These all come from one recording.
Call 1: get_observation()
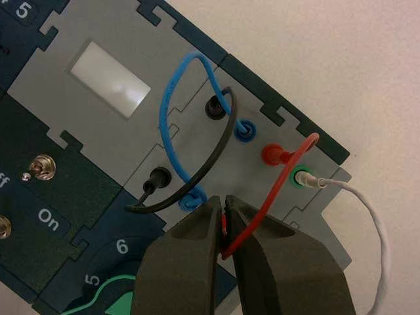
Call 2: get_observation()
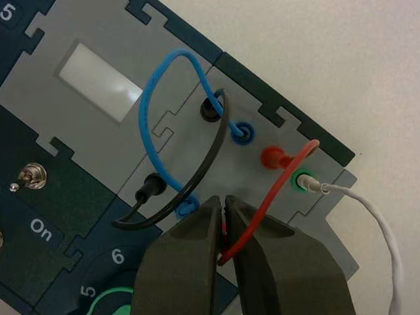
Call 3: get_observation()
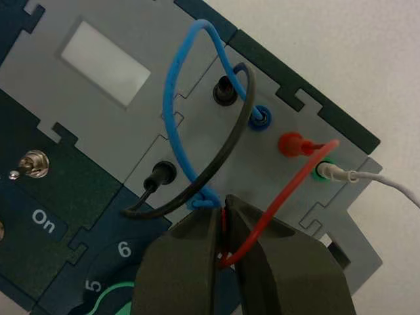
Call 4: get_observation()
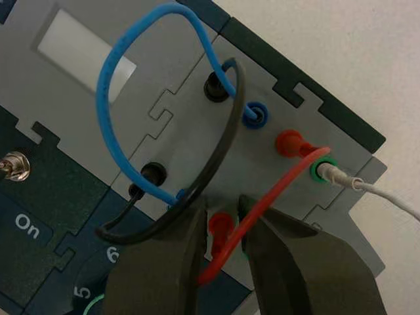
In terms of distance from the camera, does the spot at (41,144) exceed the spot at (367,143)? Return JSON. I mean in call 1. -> {"answer": false}
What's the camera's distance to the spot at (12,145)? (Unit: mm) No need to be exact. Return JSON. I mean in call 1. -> {"answer_mm": 180}
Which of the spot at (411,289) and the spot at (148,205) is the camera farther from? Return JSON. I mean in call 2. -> {"answer": "spot at (411,289)"}
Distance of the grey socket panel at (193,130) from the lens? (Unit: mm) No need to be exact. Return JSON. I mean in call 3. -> {"answer_mm": 155}
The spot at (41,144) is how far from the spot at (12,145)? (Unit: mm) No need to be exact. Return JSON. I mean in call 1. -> {"answer_mm": 20}
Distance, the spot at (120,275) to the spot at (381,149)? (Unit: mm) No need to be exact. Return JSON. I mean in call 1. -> {"answer_mm": 243}
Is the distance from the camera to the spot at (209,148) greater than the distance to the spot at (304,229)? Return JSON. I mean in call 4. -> {"answer": true}
